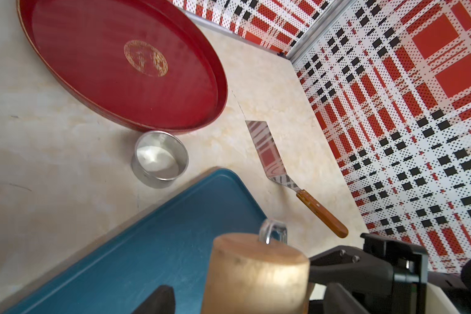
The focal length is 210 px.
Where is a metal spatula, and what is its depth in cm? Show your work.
Location: (271, 158)
Edges: (245, 122), (320, 219)
Size in the image = √((320 − 245)² + (219 − 122)²) = 123 px
Real size ≈ 25.4 cm
Distance = focal length × real size ÷ size in the image = 210 × 25.4 ÷ 123 = 43.4 cm
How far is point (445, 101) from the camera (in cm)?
53.8
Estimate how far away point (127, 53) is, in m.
0.341
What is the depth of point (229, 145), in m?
0.414
